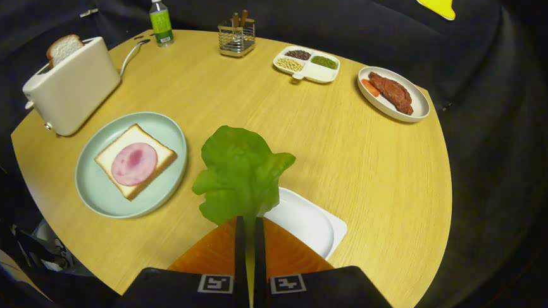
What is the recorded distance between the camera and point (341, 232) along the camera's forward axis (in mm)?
242

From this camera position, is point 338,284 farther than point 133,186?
No

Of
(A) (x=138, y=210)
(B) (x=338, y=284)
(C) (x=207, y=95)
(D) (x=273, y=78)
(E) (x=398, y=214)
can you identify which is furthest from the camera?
(D) (x=273, y=78)

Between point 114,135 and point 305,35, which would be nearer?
point 114,135

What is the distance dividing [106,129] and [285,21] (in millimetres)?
624

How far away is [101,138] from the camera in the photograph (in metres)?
0.27

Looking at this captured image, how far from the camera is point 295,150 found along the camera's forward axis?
0.32 metres

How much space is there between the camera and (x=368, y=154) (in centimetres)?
32.8

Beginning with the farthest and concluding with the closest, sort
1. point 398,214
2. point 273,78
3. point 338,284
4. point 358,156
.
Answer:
point 273,78 → point 358,156 → point 398,214 → point 338,284

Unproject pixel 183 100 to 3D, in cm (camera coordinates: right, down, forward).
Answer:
(-18.2, -12.2, 37.7)

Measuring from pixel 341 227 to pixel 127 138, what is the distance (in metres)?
0.35

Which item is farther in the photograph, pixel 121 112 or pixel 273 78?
pixel 273 78

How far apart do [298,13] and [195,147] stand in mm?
569

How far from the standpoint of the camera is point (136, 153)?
259mm

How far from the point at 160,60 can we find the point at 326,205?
59.1 cm

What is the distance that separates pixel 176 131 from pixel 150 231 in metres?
0.18

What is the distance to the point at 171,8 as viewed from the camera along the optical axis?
55.9 centimetres

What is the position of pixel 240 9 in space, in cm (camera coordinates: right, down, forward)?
(-10.1, -56.4, 53.4)

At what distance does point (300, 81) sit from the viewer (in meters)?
0.44

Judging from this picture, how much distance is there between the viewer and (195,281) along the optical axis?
6.6 cm

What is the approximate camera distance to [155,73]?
43.3 cm

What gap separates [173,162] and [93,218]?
174 millimetres

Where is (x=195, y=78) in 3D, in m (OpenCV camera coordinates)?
(-0.182, -0.202, 0.428)
